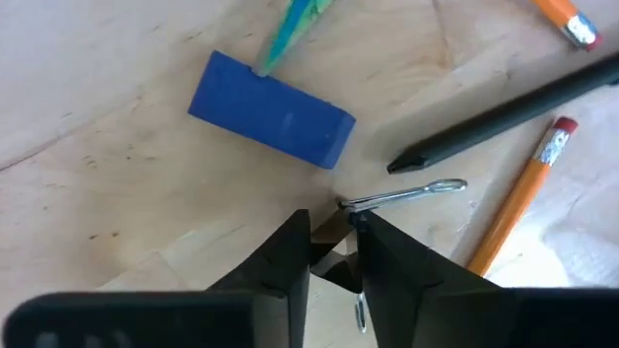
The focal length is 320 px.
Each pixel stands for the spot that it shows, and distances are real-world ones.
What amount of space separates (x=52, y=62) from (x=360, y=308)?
13.0 centimetres

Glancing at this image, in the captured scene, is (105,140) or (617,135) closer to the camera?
(105,140)

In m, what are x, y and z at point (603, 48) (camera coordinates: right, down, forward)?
(0.119, -0.050, 0.129)

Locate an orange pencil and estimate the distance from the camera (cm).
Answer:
[515,205], 13.1 cm

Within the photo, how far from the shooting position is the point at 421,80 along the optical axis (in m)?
0.11

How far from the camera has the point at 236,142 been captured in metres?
0.10

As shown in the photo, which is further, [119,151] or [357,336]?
[357,336]

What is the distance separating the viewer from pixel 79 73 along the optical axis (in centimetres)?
8.7

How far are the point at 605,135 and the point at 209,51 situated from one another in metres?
0.17

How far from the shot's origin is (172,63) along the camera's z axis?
9.2 centimetres

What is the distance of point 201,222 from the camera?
4.14 inches

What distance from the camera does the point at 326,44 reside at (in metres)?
0.10

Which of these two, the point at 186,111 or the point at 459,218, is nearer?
the point at 186,111

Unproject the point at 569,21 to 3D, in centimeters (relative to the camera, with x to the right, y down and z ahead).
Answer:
(9.3, -5.5, 11.4)

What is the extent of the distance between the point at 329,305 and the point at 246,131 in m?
0.07

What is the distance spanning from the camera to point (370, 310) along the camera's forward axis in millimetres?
91

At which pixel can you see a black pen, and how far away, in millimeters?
[507, 107], 119 millimeters

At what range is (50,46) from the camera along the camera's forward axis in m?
0.08

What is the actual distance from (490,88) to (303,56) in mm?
73

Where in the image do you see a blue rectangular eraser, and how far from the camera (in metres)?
(272, 107), 0.096 metres
